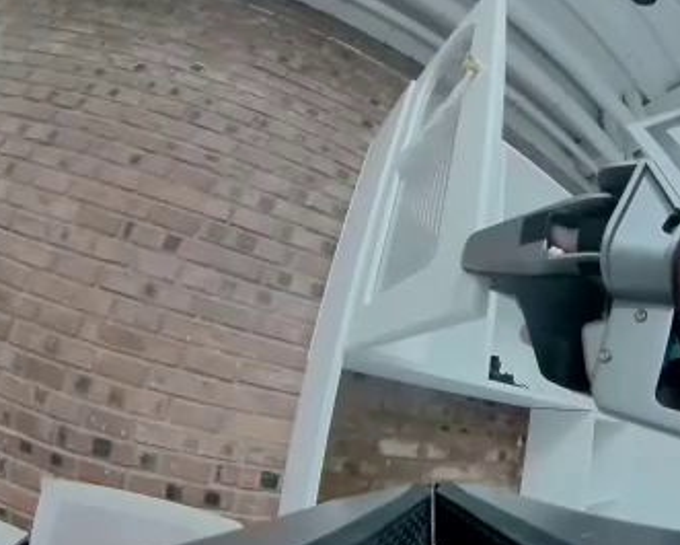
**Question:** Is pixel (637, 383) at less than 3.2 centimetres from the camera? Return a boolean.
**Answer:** false

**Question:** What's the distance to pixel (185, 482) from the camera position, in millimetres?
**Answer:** Pixel (185, 482) sits about 587 millimetres away.

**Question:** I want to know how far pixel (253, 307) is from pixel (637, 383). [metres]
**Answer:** About 0.748 metres.

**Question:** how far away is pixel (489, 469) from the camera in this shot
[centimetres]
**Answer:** 77.2 centimetres.

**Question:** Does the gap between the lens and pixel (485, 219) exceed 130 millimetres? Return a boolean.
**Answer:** true

